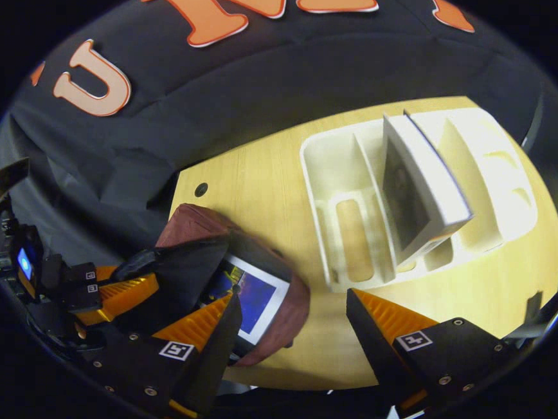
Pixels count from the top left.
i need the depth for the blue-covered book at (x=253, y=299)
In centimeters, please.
approximately 34.7 cm
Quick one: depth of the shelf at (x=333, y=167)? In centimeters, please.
approximately 32.5 cm
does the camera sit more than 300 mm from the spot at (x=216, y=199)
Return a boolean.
true
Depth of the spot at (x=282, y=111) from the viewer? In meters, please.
approximately 0.471 m
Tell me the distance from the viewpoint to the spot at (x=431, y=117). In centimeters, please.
approximately 20.7 cm
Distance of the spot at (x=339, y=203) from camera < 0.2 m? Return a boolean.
false
